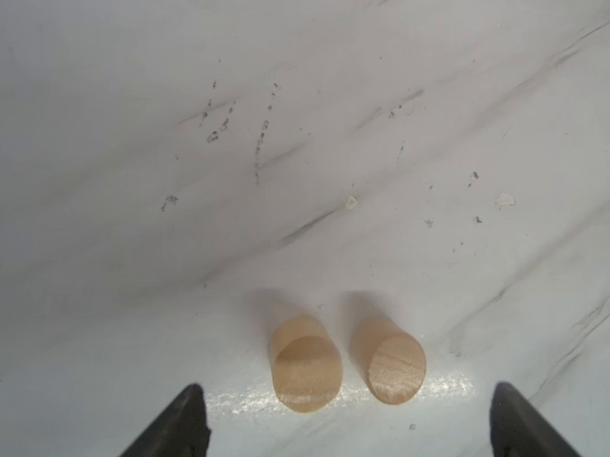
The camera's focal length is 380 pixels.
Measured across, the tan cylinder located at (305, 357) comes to 29 mm.
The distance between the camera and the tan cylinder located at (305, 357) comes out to 157 mm.
